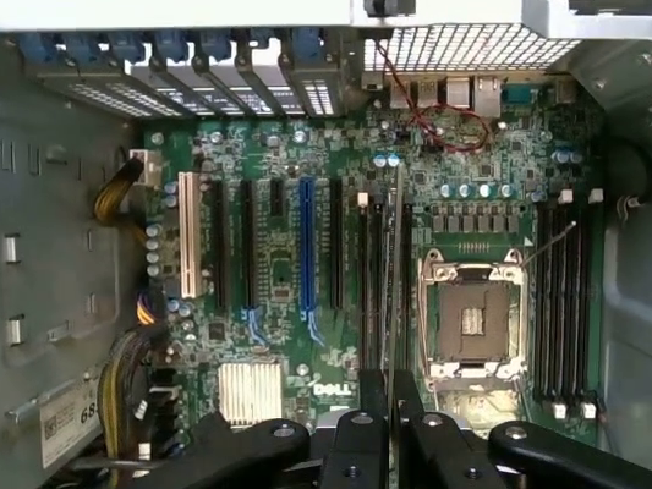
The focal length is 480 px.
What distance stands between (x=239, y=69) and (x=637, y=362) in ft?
0.946

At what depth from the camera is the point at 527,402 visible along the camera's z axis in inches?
13.17

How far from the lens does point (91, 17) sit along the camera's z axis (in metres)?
0.187

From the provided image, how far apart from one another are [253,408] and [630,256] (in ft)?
0.903

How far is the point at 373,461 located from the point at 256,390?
26.9 cm

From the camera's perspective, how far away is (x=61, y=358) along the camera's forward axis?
26.4 centimetres

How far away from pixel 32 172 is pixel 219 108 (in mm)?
116

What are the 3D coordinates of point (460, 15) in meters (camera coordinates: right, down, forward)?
(0.051, -0.087, 0.179)

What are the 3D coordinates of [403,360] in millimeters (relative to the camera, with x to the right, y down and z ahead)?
(55, 82, 339)

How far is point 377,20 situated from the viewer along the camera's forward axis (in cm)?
18.2

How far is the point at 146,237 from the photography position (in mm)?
344

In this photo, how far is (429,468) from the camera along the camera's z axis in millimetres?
90

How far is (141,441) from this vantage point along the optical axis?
309 mm

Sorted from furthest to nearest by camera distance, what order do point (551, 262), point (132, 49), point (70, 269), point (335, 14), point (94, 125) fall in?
point (551, 262), point (94, 125), point (70, 269), point (132, 49), point (335, 14)

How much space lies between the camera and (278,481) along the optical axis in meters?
0.099

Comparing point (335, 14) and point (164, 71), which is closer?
point (335, 14)

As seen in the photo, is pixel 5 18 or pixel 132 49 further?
pixel 132 49

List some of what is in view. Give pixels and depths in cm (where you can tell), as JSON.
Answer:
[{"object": "ram", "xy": [392, 268]}, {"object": "socket", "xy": [476, 323], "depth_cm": 33.4}]
